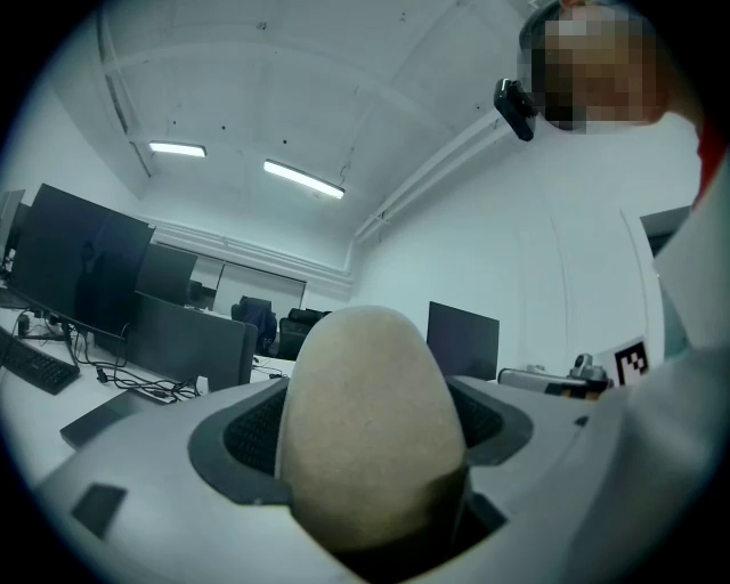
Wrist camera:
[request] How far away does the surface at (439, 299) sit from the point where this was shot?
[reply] 5.4 feet.
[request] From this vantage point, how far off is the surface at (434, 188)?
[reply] 6.8 feet.
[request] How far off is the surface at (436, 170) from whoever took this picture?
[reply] 5.3 feet.
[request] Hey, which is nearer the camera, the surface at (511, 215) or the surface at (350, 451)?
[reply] The surface at (350, 451).
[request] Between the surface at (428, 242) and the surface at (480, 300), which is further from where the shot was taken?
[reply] The surface at (428, 242).
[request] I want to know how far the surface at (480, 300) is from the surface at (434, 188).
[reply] 5.6 feet.
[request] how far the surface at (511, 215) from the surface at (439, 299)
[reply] 3.3 feet.
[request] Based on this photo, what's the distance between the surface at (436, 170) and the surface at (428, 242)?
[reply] 2.8 feet.
